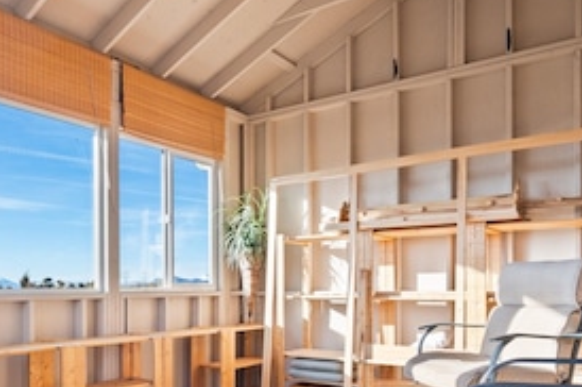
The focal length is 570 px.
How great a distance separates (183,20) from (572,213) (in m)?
2.95

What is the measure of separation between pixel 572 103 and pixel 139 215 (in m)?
3.11

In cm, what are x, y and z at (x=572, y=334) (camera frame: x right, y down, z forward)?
(133, 70, 286)

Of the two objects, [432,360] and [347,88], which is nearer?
[432,360]

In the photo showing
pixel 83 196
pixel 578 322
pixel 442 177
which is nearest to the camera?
pixel 578 322

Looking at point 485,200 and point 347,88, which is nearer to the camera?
point 485,200

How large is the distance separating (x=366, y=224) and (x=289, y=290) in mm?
1134

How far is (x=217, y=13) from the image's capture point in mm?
4236

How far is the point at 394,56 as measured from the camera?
192 inches

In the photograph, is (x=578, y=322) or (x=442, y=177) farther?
(x=442, y=177)

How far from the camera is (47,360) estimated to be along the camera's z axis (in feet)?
10.7

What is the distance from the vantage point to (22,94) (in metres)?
3.38

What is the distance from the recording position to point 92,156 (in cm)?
391

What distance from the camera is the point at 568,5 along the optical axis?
437 cm

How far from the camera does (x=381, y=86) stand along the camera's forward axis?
486 centimetres

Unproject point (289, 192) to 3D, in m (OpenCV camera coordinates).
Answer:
(-0.04, 0.02, 5.17)

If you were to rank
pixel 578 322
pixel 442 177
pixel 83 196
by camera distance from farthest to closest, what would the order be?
pixel 442 177 → pixel 83 196 → pixel 578 322

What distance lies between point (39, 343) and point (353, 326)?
214 centimetres

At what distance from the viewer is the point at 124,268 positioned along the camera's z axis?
405 cm

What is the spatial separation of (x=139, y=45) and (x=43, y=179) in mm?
1259

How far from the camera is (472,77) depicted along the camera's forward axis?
180 inches

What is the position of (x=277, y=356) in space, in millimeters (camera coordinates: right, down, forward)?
(-125, 1309, 4400)

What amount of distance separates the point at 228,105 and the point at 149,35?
1.24 metres
